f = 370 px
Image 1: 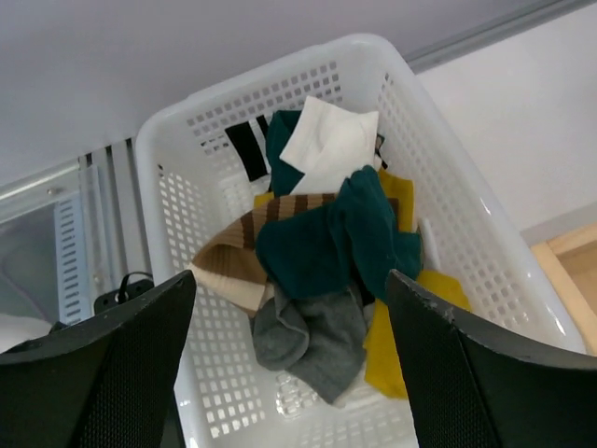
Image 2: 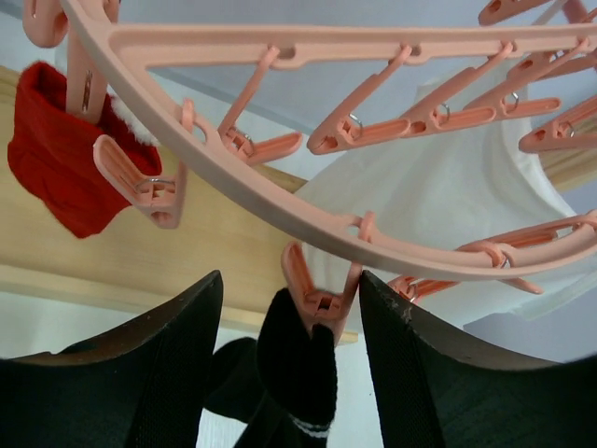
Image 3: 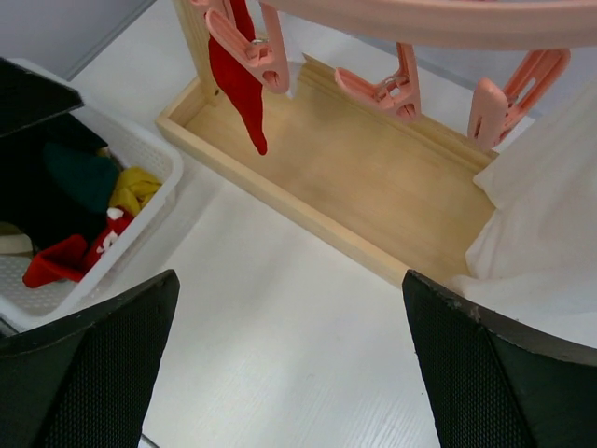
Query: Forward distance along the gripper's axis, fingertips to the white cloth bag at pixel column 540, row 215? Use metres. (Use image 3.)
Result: For the fingertips to be even with the white cloth bag at pixel column 540, row 215, the arm must advance 0.181 m.
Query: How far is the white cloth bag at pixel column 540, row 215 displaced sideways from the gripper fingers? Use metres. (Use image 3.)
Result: Centering the tool tip on the white cloth bag at pixel column 540, row 215 calls for a sideways translation of 0.267 m to the right.
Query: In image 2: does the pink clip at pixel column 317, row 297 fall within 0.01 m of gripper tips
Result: nope
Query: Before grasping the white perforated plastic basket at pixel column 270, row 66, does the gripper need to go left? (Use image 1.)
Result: yep
